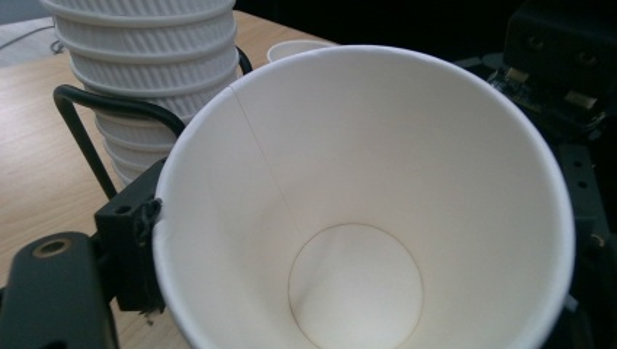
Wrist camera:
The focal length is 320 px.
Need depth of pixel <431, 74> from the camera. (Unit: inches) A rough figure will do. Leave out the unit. 3
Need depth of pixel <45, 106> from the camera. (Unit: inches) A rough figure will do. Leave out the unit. 14
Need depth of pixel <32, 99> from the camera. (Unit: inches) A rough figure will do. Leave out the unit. 14
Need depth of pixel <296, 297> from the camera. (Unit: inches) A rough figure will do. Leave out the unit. 5
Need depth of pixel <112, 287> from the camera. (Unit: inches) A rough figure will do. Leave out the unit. 3
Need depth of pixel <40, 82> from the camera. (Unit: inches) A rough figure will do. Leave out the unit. 15
